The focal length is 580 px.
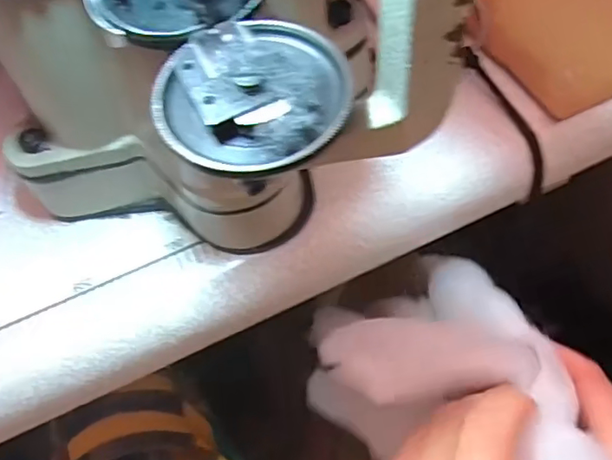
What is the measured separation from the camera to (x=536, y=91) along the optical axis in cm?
34.7

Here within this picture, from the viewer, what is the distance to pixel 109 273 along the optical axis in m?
0.309

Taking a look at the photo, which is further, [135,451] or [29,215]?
[135,451]

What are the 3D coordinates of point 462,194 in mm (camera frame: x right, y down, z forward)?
(89, -20, 333)

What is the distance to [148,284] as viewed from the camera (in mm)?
306

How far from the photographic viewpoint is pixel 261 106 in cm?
16.7

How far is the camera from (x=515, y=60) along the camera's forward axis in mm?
360

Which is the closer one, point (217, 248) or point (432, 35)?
point (432, 35)

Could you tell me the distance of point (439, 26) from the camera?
150 millimetres

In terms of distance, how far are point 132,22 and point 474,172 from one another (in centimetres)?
21.1

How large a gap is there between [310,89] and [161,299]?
0.174 metres

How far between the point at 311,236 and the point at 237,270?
0.044 metres

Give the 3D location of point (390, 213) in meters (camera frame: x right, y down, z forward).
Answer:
(0.047, -0.009, 0.325)

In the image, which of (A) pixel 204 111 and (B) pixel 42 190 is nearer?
(A) pixel 204 111

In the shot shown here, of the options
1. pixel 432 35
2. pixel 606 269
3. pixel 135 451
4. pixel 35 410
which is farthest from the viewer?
pixel 606 269

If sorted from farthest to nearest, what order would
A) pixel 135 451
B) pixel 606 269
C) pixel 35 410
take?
1. pixel 606 269
2. pixel 135 451
3. pixel 35 410

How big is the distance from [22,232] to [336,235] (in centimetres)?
17.5

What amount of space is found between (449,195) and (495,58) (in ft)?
0.328

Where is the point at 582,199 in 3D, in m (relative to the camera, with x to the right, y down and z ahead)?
(0.316, -0.035, 0.667)

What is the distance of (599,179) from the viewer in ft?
2.113

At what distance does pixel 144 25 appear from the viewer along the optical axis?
0.191m

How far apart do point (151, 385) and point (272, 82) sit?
351 mm

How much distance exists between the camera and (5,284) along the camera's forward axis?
311 millimetres
